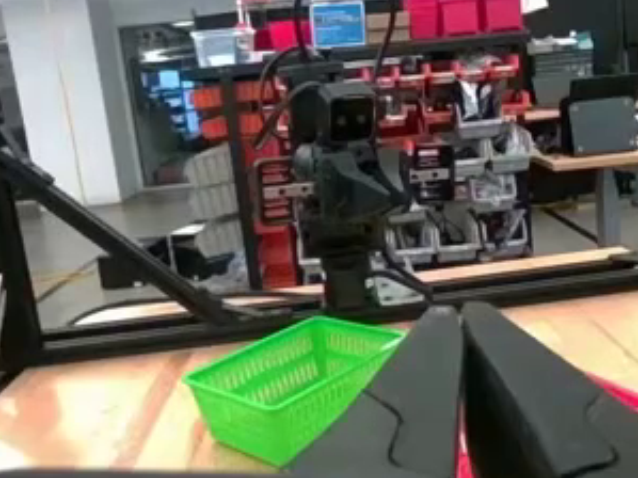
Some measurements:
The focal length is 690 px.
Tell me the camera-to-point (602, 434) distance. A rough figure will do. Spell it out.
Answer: sixty-three millimetres
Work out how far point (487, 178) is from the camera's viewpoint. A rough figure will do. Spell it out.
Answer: two thousand one hundred sixty-four millimetres
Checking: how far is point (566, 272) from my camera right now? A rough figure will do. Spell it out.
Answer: seven hundred ninety millimetres
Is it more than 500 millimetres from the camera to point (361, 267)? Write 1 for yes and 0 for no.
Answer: 1
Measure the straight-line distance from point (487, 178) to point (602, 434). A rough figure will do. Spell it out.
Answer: two thousand one hundred seventy-three millimetres
